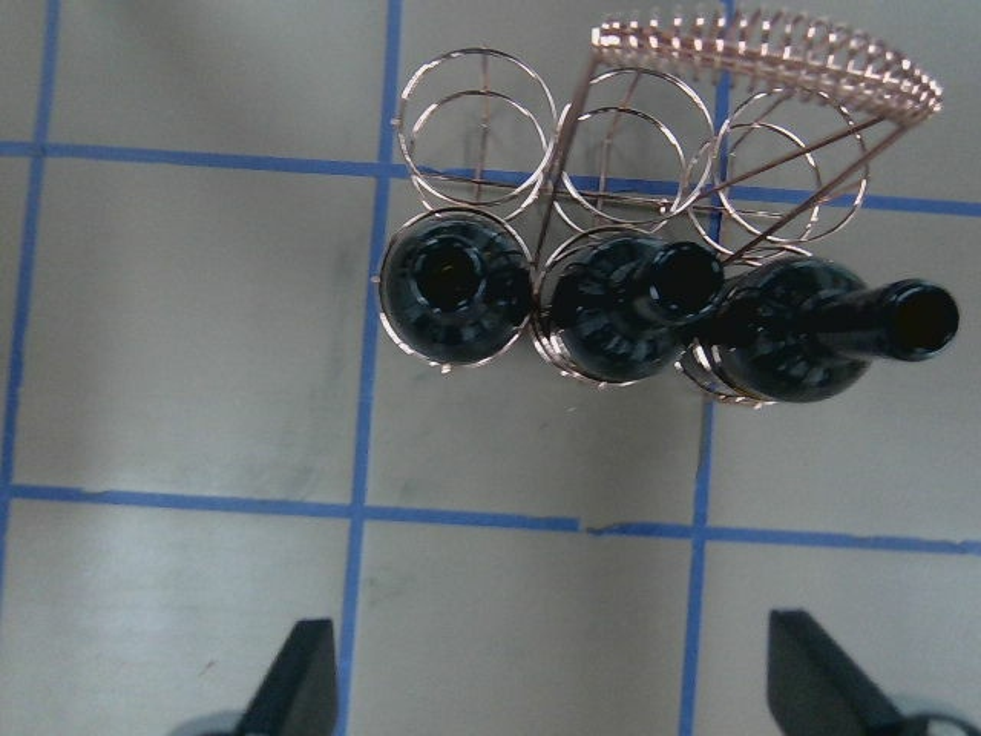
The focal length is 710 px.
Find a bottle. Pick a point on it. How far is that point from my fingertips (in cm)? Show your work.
Where the fingertips would meet: at (547, 630), depth ≈ 16.0 cm
Bottle: at (454, 282), depth ≈ 24.1 cm
Forward = object depth − fingertip depth = 24.1 − 16.0 = 8.1 cm
Right of the fingertips ≈ -2.6 cm
Down from the fingertips ≈ -8.7 cm
Total distance = √(forward² + right² + down²) = √(8.1² + (-2.6)² + (-8.7)²) = 12.2 cm
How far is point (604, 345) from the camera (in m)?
0.333
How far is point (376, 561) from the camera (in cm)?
48.8
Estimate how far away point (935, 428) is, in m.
0.495
